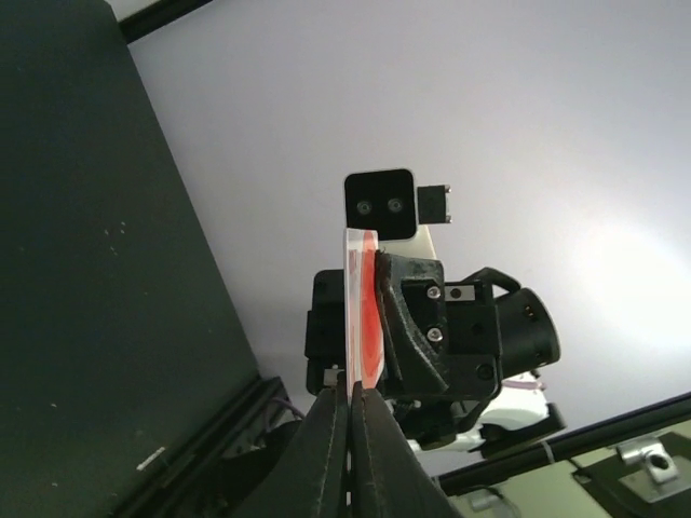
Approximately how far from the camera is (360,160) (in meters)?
0.78

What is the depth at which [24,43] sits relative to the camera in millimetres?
489

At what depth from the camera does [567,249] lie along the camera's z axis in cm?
74.0

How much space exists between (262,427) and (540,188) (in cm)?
61.6

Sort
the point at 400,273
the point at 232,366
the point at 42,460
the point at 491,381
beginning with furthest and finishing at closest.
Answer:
the point at 232,366, the point at 42,460, the point at 491,381, the point at 400,273

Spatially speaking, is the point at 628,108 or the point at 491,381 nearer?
the point at 491,381

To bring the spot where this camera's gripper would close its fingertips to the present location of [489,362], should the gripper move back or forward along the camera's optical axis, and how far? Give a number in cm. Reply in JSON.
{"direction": "forward", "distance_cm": 10.5}

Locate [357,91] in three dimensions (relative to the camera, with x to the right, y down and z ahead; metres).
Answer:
(0.021, -0.313, 0.774)

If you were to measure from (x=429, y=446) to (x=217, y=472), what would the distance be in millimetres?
290

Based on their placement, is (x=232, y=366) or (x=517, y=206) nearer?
(x=232, y=366)

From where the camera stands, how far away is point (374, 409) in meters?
0.08

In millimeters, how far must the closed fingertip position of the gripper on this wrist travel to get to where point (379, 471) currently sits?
38

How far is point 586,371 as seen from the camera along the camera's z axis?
747 mm

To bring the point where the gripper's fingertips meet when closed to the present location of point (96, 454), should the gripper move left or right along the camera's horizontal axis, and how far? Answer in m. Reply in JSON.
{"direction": "left", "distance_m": 0.220}

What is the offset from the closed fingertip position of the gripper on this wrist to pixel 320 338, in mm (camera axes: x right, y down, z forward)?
(-15, 9, 140)

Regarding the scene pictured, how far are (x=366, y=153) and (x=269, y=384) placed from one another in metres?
0.46

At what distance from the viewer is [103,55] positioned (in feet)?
2.14

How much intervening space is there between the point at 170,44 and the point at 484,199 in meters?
0.67

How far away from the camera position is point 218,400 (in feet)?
1.93

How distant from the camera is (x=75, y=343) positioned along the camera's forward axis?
39.1 cm

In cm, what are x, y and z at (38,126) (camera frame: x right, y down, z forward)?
(-33.4, -14.7, 45.4)

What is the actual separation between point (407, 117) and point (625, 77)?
0.37 m

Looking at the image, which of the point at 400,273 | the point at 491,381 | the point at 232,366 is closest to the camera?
the point at 400,273

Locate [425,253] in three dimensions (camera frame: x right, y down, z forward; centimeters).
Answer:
(4.6, -0.5, 24.5)

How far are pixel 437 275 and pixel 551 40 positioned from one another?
0.72 meters

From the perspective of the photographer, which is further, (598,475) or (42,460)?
(598,475)

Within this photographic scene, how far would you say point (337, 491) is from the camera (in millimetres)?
55
